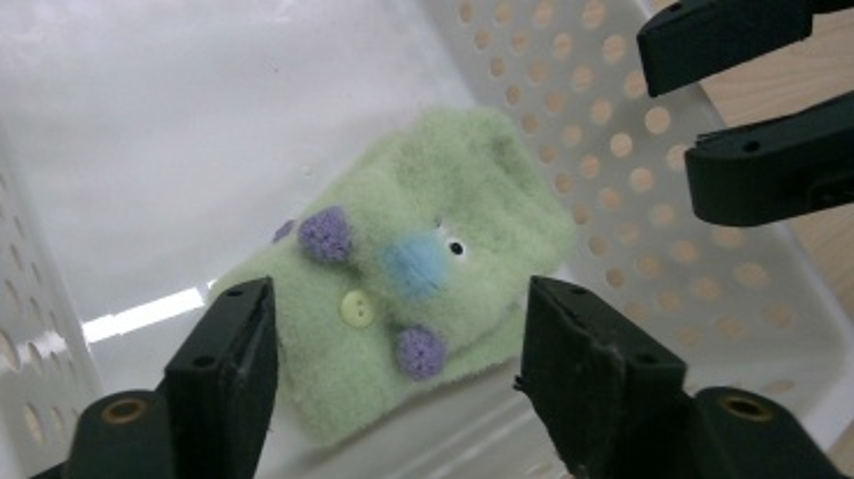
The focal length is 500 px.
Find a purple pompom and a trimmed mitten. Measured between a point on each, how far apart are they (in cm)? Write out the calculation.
Purple pompom: at (420, 343), depth: about 14.5 cm
Trimmed mitten: at (401, 262), depth: about 14.5 cm
Gap across the image: about 2.4 cm
Depth gap = 14.5 - 14.5 = 0.0 cm
Straight-line distance = sqrt(gap across the image^2 + depth gap^2) = sqrt(2.4^2 + 0.0^2) = 2.4 cm
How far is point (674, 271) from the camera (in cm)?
18.4
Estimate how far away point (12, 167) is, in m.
0.168
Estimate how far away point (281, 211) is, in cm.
19.4
